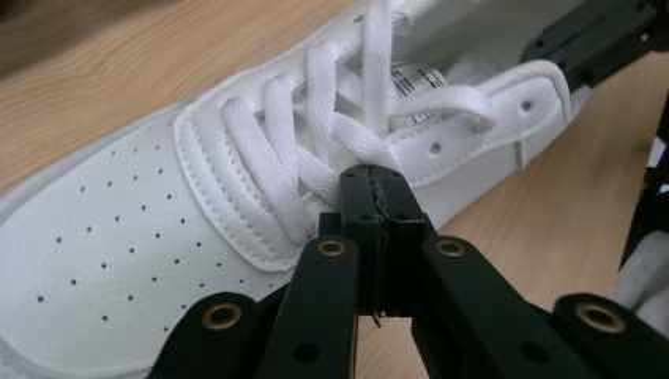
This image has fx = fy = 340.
### Looking at this photo, is the spot at (513, 259) farther from the camera than the spot at (30, 105)?
(A) No
(B) Yes
(B)

### Distance between the spot at (295, 202) and the spot at (530, 177) please
(A) 0.197 m
(B) 0.053 m
(C) 0.102 m
(A)

### Estimate the distance between the camera and the spot at (24, 128).
(A) 0.212 m
(B) 0.145 m
(C) 0.099 m
(D) 0.068 m
(B)

### Which one's nearer, the spot at (530, 177) or the spot at (79, 65)?
(A) the spot at (79, 65)
(B) the spot at (530, 177)
(A)

